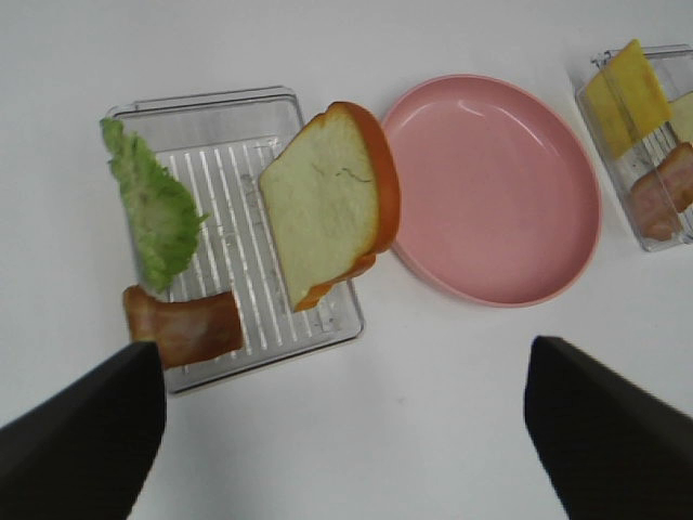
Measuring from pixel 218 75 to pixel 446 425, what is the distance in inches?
13.03

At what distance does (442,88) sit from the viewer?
0.475 m

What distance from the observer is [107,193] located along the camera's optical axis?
1.273 feet

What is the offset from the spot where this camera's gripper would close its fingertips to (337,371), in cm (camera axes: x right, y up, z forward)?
(-0.5, -6.6, 26.8)

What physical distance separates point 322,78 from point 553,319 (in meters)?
0.287

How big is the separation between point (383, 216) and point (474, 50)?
1.017 feet

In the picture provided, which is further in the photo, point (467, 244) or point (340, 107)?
point (467, 244)

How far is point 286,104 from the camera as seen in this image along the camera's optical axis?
0.404 meters

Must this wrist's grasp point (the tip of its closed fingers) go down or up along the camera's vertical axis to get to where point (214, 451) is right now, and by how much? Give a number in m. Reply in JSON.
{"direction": "down", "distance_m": 0.108}

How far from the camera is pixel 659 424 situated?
82 mm

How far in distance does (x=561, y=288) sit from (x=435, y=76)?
226 mm

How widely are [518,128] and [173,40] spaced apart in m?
0.312

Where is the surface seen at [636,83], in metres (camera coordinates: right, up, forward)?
(0.256, 0.134, 0.474)

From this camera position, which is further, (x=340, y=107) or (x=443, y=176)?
(x=443, y=176)

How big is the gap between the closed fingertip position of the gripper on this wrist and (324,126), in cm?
23.5

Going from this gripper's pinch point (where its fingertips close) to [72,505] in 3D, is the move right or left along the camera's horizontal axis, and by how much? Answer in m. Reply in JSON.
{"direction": "left", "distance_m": 0.041}

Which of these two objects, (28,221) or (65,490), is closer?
(65,490)

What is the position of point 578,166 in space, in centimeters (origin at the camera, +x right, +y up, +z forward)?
(20.9, 6.2, 47.9)

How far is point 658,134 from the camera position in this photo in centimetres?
54.4

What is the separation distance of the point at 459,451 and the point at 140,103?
0.336m

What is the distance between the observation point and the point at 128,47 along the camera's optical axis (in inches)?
17.02

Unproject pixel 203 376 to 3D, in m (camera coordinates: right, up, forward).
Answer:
(-0.096, -0.095, 0.363)

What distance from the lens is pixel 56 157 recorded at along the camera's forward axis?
387 mm

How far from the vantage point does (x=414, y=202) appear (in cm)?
44.7

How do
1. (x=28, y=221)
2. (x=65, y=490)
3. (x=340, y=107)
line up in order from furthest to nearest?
(x=28, y=221) > (x=340, y=107) > (x=65, y=490)

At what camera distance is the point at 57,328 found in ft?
1.149

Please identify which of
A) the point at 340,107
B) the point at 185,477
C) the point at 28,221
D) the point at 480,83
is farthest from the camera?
the point at 480,83
